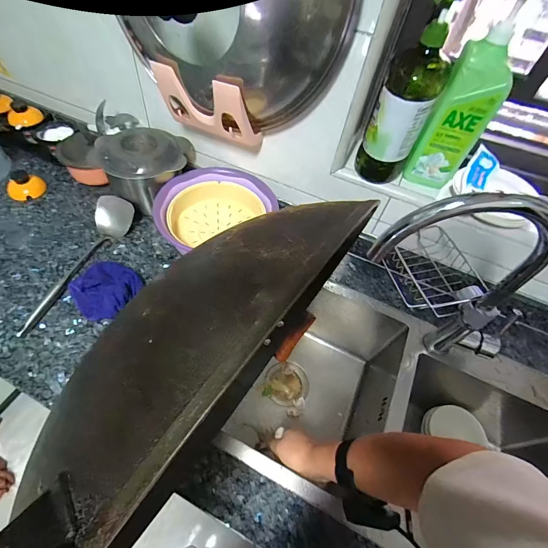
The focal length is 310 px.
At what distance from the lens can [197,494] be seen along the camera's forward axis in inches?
17.59

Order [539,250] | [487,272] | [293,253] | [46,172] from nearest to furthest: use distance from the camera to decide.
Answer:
[293,253]
[539,250]
[487,272]
[46,172]

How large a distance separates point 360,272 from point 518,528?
571 mm

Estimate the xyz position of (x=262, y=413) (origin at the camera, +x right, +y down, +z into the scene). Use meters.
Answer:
(-0.029, 0.335, 0.730)

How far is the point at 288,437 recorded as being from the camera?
519mm

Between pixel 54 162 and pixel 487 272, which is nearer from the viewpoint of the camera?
pixel 487 272

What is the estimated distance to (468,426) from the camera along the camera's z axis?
0.69m

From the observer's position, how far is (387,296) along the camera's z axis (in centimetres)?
71.2

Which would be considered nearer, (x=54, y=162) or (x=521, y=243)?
(x=521, y=243)

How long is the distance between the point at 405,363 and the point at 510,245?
29.6 cm

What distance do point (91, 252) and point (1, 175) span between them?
399mm

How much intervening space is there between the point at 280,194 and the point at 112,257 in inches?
16.74

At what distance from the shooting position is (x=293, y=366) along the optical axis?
80.7 centimetres

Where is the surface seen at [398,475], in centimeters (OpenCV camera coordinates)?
(14.6, 23.8, 36.6)

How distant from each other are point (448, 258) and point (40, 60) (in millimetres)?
1173

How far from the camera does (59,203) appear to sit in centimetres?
77.3

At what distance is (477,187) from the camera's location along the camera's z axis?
0.63 meters

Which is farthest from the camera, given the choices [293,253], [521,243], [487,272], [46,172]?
[46,172]

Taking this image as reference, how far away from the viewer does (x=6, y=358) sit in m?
0.53

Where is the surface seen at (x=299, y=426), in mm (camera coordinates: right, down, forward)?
(58, 355, 714)

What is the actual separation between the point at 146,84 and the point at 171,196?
27.0 centimetres

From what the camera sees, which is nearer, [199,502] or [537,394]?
[199,502]

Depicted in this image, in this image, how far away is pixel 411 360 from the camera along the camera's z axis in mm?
624
